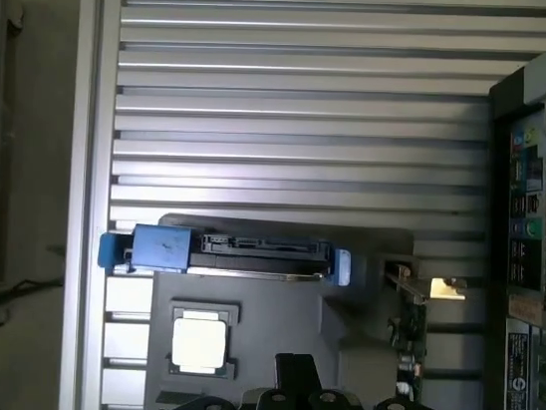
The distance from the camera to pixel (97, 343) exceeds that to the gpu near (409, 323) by 0.057 m.
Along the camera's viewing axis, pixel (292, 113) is 0.345 m out.
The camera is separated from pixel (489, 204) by 0.334 m.
